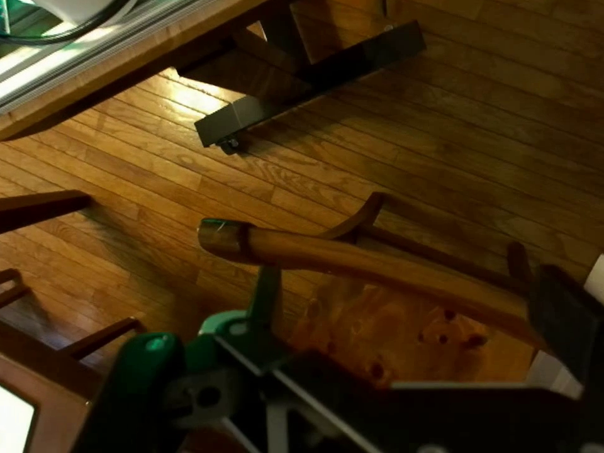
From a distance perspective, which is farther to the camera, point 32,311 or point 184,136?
point 32,311

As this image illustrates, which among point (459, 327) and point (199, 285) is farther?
point (199, 285)

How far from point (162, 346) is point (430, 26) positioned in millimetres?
1287

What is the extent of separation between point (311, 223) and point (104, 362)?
0.915 meters

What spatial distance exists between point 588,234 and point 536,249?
0.133 m

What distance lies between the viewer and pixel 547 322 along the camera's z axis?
145mm

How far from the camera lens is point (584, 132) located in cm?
115.3

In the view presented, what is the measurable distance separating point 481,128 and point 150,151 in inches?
39.40

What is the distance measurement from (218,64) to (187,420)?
67.7 centimetres

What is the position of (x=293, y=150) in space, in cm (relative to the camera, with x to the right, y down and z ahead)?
(-2.4, -22.5, 136.4)

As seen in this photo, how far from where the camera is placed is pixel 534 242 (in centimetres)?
122.6

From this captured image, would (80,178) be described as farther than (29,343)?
Yes

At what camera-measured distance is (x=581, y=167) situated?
116.8cm

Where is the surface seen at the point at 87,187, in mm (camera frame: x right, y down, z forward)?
(-720, -132, 1586)

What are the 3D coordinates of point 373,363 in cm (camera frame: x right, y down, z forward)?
(14.2, 27.1, 90.7)

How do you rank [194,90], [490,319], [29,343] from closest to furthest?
[490,319] < [29,343] < [194,90]

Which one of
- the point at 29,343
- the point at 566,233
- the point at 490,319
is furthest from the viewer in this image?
the point at 566,233

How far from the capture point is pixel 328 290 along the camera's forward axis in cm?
91.1

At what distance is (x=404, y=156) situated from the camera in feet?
4.204

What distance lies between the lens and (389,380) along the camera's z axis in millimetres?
901

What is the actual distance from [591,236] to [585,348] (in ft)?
4.162

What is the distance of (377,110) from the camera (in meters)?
1.281

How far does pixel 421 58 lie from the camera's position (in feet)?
4.022
